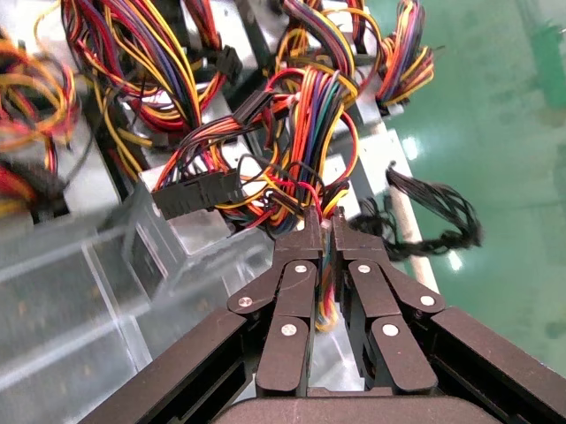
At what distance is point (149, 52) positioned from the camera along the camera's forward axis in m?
0.222

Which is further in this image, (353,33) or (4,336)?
(353,33)

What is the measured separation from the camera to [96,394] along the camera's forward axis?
13.77 inches

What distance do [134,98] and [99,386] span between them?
26.1 centimetres

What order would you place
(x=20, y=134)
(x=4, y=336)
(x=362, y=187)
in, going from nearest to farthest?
(x=20, y=134) < (x=4, y=336) < (x=362, y=187)

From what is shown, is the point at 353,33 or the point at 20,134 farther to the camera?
the point at 353,33

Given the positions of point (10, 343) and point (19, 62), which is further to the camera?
point (10, 343)

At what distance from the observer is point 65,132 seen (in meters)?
0.234

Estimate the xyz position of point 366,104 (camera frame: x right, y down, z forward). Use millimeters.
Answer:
(97, -124, 443)

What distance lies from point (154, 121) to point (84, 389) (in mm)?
249

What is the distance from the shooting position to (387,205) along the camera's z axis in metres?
0.550

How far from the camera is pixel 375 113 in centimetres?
45.1

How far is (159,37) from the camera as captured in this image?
221mm

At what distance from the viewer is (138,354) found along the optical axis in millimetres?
375

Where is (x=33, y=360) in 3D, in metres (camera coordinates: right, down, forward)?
(-0.206, 0.123, 0.324)

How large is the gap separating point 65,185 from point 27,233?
136 mm

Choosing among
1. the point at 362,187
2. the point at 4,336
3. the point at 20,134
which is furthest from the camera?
the point at 362,187

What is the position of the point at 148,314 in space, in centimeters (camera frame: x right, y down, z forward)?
(-13.3, 10.2, 38.5)

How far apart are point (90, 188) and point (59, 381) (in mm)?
194

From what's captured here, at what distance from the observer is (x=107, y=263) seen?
36.6 cm

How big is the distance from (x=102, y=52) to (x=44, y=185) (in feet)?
0.289

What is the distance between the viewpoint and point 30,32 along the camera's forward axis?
24.1 centimetres

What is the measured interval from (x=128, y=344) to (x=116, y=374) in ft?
0.092
